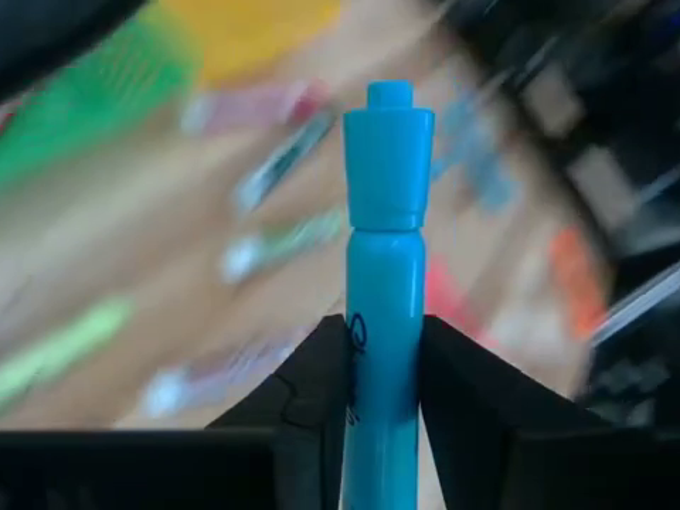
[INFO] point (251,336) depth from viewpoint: 281 mm.
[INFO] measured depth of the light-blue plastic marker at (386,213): 86 mm.
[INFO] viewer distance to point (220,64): 328 mm.
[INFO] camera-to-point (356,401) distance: 91 mm.
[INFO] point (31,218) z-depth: 230 mm.
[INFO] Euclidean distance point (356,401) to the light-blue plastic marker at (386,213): 38 mm.
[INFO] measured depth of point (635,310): 551 mm.
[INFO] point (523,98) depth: 568 mm.
